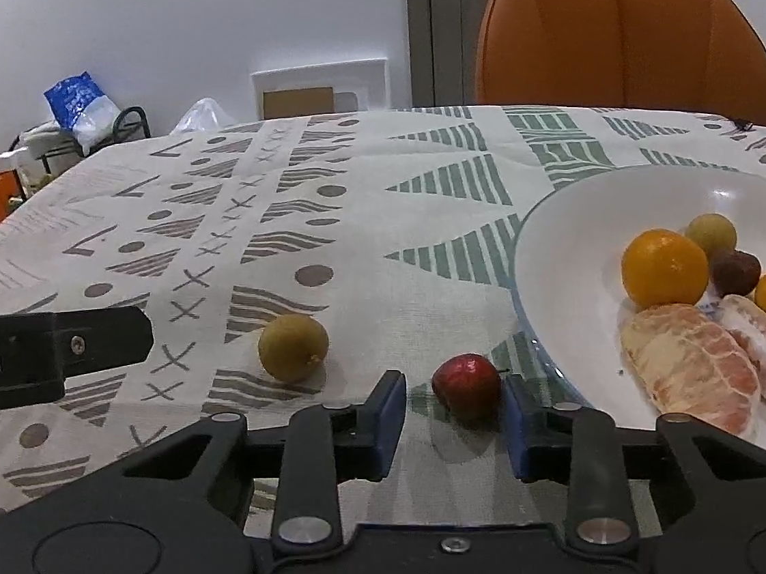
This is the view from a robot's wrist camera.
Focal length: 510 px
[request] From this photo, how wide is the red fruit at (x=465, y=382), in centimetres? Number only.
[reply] 2.2
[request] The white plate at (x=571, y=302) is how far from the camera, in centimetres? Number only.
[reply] 19.6
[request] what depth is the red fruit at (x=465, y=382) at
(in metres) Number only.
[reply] 0.165
